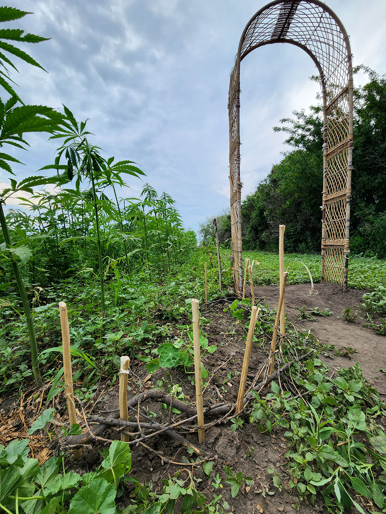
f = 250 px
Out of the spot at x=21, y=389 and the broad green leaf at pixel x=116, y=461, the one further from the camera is the spot at x=21, y=389.
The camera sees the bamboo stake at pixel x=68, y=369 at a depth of 0.582 m.
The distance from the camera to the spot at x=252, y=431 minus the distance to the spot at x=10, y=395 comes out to -0.139 m.
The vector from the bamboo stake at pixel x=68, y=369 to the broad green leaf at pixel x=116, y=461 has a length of 0.215 m.
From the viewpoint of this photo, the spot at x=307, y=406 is 0.773 m away.
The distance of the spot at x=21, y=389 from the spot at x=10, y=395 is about 0.039 m.
